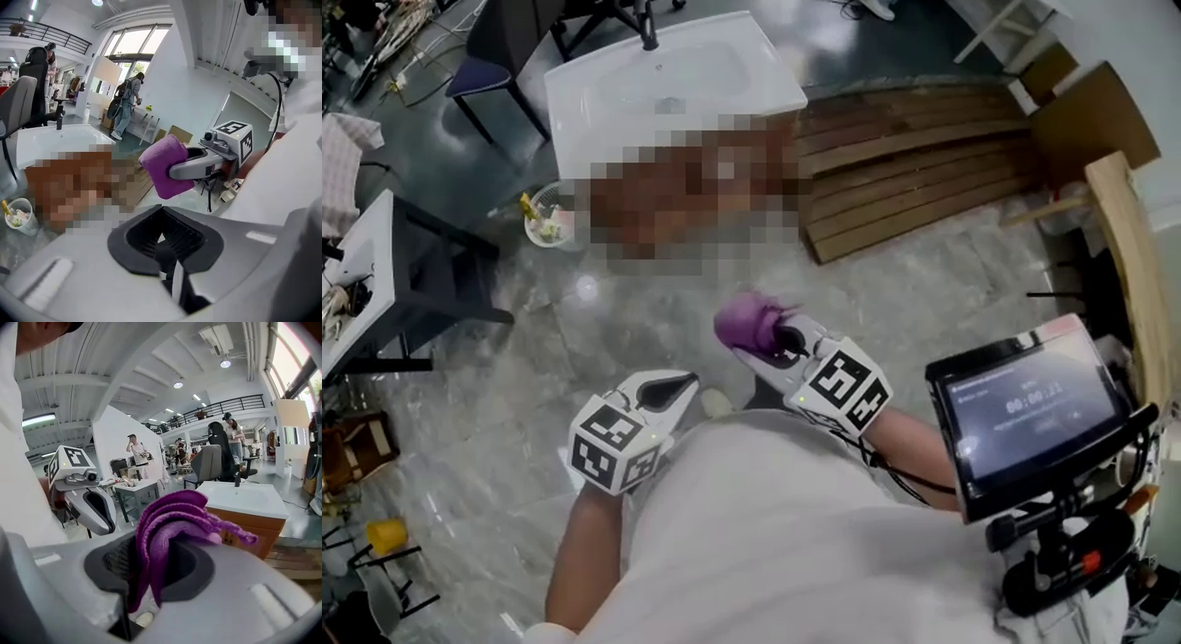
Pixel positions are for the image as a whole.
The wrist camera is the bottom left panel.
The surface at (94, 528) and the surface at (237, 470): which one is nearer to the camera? The surface at (94, 528).
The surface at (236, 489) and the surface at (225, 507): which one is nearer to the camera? The surface at (225, 507).
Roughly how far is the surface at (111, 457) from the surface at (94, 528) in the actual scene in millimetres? 3446 millimetres.
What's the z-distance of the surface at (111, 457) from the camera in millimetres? 3001 millimetres.
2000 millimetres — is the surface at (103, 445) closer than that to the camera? Nope.
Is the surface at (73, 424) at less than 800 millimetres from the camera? Nope.
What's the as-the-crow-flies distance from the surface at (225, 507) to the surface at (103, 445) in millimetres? 3424 millimetres.
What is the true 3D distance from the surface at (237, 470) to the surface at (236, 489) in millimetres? 155 millimetres.
